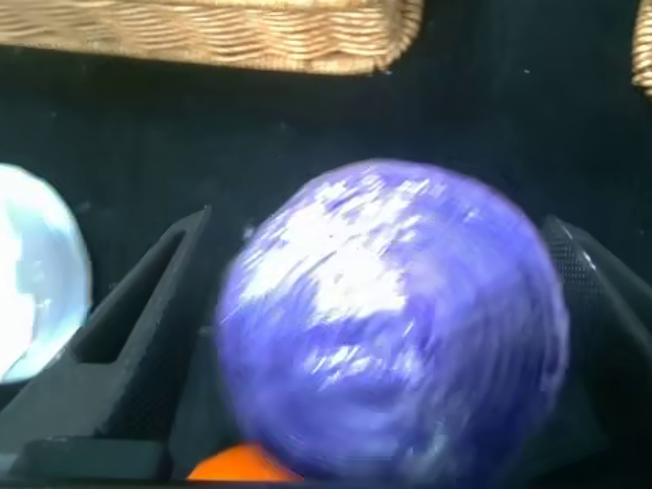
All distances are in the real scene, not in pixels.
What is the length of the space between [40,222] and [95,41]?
0.258 feet

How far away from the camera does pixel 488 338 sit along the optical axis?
0.070 m

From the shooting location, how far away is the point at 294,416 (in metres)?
0.073

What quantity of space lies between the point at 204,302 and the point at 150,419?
0.034m

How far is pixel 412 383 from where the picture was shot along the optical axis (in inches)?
2.68

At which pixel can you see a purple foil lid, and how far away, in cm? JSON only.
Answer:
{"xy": [387, 319], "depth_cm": 6.9}

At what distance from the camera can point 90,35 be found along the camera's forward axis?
0.577 feet

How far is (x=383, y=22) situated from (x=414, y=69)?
0.040 meters

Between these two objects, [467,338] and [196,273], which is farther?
[196,273]

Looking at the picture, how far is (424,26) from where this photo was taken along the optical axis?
175mm

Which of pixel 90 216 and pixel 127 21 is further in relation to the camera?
pixel 90 216

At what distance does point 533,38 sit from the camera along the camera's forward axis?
167mm

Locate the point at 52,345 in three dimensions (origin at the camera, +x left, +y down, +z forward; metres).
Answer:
(0.117, 0.044, 0.193)

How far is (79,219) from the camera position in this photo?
0.680 ft

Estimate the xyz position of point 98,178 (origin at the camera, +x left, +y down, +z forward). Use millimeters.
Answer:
(103, -30, 204)

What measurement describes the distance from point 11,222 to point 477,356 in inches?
7.56

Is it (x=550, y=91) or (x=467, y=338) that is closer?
(x=467, y=338)

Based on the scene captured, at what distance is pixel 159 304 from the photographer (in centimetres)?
10.1
